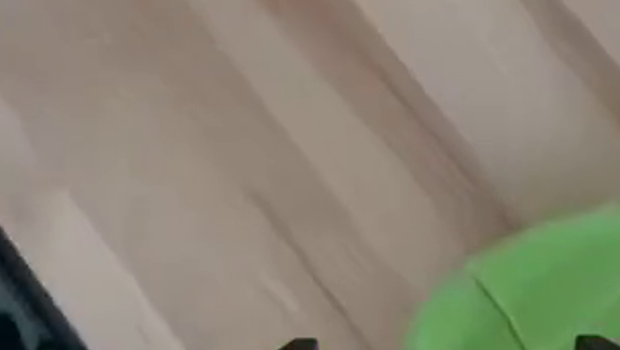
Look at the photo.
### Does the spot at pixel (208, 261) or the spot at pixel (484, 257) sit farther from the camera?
The spot at pixel (208, 261) sits farther back.

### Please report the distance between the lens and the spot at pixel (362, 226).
About 224 mm from the camera.

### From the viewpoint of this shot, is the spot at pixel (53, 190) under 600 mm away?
Yes

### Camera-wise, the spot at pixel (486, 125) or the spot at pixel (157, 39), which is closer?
The spot at pixel (486, 125) is the nearer one.

